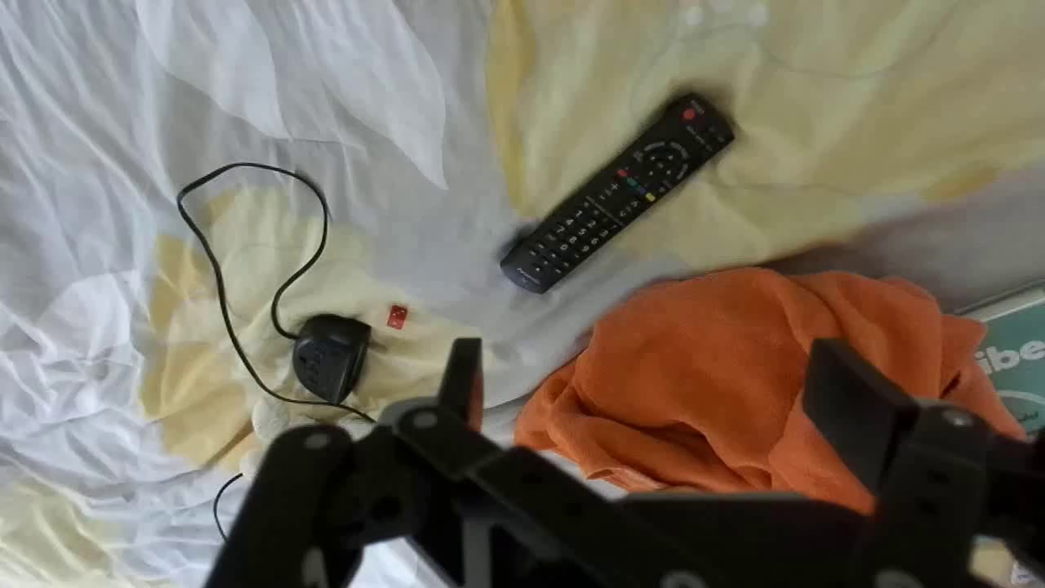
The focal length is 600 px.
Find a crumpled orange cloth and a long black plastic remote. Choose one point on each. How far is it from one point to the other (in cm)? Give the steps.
Crumpled orange cloth: pixel (702, 350), depth ≈ 44.8 cm
Long black plastic remote: pixel (616, 193), depth ≈ 46.0 cm
Gap across the image ≈ 13.5 cm
Depth gap = 46.0 - 44.8 = 1.2 cm
Total distance = sqrt(gap across the image^2 + depth gap^2) = sqrt(13.5^2 + 1.2^2) = 13.6 cm
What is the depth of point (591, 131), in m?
0.45
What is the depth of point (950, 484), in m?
0.09
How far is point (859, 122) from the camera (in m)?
0.41
